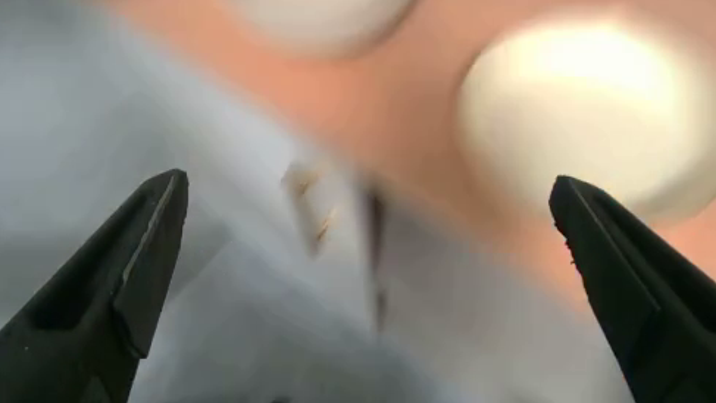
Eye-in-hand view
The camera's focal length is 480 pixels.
I want to know how far pixel x=268, y=319 is from the camera. Answer: It's 1.004m away.
need distance pixel x=275, y=102 to pixel x=221, y=280 Answer: That's roughly 0.787m.
Depth comparison between pixel x=221, y=280 and pixel x=184, y=52: which is farther? Answer: Pixel x=221, y=280 lies farther out.
Pixel x=181, y=12 — depth? Answer: It's about 0.379m away.
Please tell me the depth of pixel x=463, y=71 as seen from the camera. Answer: Estimated at 0.321m.
camera to pixel x=275, y=102 distance pls Answer: Roughly 0.343m from the viewpoint.
